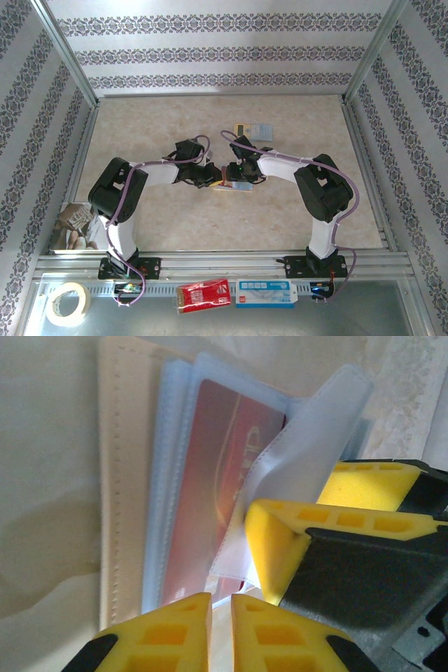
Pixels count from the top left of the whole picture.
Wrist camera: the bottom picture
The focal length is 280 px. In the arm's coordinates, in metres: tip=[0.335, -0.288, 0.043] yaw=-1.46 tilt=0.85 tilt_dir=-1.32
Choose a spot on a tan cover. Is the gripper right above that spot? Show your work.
Tan cover: pixel (120, 476)
Spot straight below the gripper: (184, 584)
Gap right in the picture ≈ -0.019 m
Gap up in the picture ≈ 0.044 m
Picture right, in the arm's axes = (cos(yaw), sin(yaw)) = (cos(-1.46), sin(-1.46)) = (0.111, -0.994)
Picture up, in the arm's axes = (-sin(yaw), cos(yaw)) = (0.994, 0.111)
Move = gap right * picture right + gap up * picture up = -0.019 * (0.111, -0.994) + 0.044 * (0.994, 0.111) = (0.042, 0.024) m
Target = tip + move = (0.335, -0.288) + (0.042, 0.024) = (0.377, -0.264) m
Length of the move = sqrt(0.042^2 + 0.024^2) = 0.048 m
Lined up (within 0.02 m)? 0.048 >= 0.02, so no
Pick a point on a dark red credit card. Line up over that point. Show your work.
Dark red credit card: pixel (210, 469)
Spot straight below the gripper: (184, 584)
Gap right in the picture ≈ 0.013 m
Gap up in the picture ≈ 0.043 m
Picture right, in the arm's axes = (cos(yaw), sin(yaw)) = (cos(-1.46), sin(-1.46)) = (0.111, -0.994)
Picture up, in the arm's axes = (-sin(yaw), cos(yaw)) = (0.994, 0.111)
Move = gap right * picture right + gap up * picture up = 0.013 * (0.111, -0.994) + 0.043 * (0.994, 0.111) = (0.044, -0.008) m
Target = tip + move = (0.335, -0.288) + (0.044, -0.008) = (0.379, -0.296) m
Length of the move = sqrt(0.044^2 + (-0.008)^2) = 0.045 m
Already lined up (within 0.02 m)? 0.045 >= 0.02, so no
